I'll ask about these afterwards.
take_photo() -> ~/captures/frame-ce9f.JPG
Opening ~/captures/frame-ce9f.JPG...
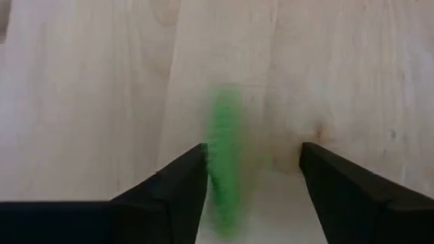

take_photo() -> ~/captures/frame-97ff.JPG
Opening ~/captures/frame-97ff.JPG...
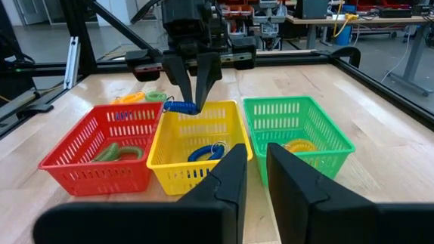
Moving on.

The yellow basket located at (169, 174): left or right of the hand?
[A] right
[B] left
[B]
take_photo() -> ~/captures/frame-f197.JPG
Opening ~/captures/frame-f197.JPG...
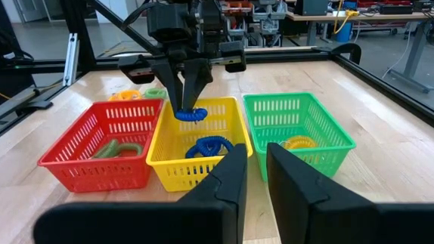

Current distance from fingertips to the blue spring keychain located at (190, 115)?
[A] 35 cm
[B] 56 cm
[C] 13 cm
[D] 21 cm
[D]
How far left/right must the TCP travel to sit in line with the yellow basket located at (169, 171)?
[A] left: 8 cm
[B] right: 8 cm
[A]
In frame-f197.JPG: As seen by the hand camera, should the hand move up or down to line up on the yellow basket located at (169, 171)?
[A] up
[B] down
[B]
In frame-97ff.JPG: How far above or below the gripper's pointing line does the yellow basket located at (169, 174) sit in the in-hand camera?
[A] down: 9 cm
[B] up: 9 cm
[A]
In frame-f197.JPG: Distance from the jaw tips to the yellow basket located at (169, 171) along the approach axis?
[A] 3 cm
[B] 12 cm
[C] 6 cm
[B]
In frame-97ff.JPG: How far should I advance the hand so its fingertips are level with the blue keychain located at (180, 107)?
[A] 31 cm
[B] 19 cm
[B]
